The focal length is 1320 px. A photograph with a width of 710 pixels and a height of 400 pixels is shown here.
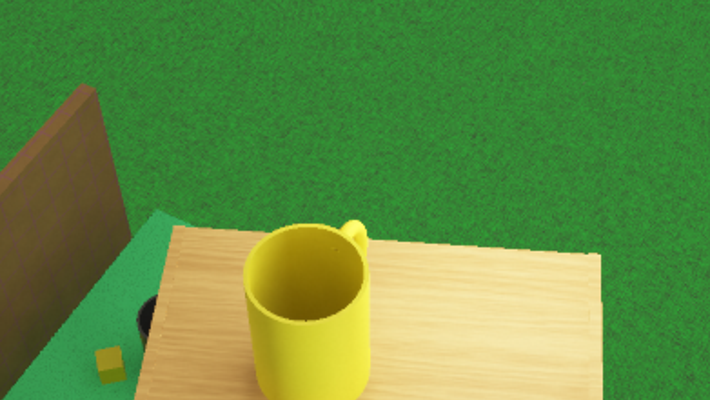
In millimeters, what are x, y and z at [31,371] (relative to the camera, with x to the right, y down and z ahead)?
(-356, 189, 1432)

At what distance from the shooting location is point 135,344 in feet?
4.77

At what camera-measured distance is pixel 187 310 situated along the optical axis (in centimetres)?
95.1

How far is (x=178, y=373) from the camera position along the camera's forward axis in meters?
0.92

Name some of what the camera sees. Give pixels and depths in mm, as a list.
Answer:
- cube [111, 364]: 1405 mm
- mug [305, 291]: 912 mm

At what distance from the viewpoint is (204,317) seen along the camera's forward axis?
0.95 metres

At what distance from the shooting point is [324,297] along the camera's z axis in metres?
0.92

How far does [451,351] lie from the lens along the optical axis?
0.93 metres

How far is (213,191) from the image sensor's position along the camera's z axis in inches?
99.86

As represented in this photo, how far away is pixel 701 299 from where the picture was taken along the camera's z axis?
7.753ft
